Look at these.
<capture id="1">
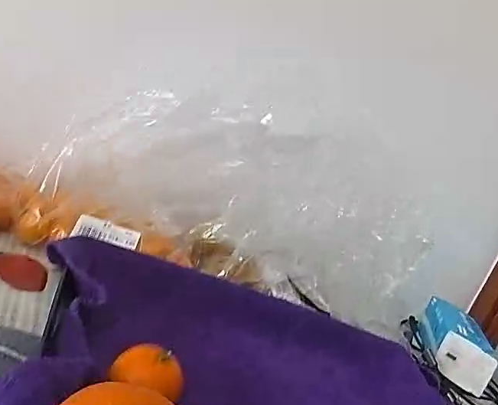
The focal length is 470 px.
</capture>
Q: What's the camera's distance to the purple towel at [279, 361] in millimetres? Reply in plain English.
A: The purple towel at [279, 361] sits about 366 mm away.
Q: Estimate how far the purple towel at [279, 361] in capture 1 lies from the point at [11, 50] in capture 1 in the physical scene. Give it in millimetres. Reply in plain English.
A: Best guess: 379 mm.
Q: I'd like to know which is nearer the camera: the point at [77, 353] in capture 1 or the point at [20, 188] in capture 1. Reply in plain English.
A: The point at [77, 353] in capture 1, by the look of it.
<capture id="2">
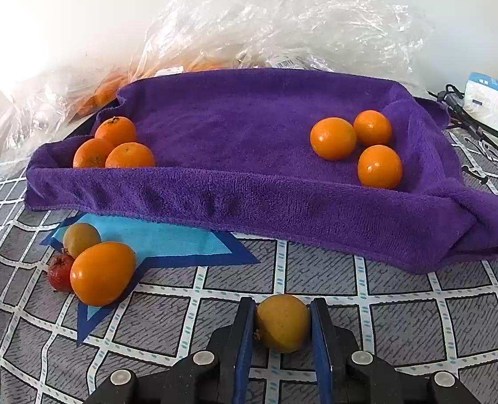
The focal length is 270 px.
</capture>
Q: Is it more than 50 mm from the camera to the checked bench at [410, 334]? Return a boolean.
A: true
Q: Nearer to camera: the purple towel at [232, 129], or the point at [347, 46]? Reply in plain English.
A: Closer: the purple towel at [232, 129]
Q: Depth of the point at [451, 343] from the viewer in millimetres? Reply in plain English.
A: It's 89 mm away.
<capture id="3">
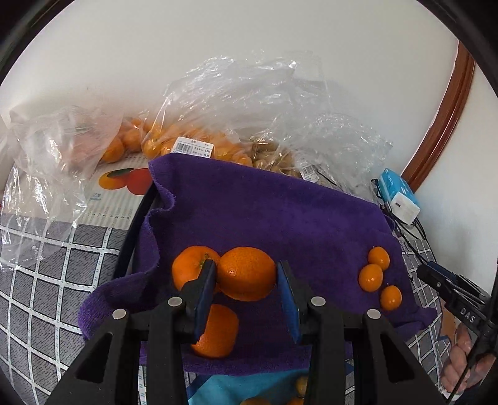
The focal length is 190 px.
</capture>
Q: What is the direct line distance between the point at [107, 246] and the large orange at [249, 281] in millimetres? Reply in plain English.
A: roughly 136 mm
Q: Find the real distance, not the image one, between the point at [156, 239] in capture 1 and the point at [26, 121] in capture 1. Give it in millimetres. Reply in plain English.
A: I'd say 180 mm.
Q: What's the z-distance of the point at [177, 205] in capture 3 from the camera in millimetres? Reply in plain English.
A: The camera is 191 mm from the point at [177, 205] in capture 3.
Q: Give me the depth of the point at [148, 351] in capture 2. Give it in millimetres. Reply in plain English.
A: It's roughly 109 mm from the lens.
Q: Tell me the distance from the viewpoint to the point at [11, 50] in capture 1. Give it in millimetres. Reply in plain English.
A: Depth: 406 mm.
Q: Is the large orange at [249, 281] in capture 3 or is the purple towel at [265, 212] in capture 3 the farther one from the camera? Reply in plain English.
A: I'd go with the purple towel.
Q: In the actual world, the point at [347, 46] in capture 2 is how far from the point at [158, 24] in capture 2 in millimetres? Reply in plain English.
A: Just about 290 mm.
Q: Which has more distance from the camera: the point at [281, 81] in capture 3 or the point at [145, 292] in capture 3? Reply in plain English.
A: Looks like the point at [281, 81] in capture 3.
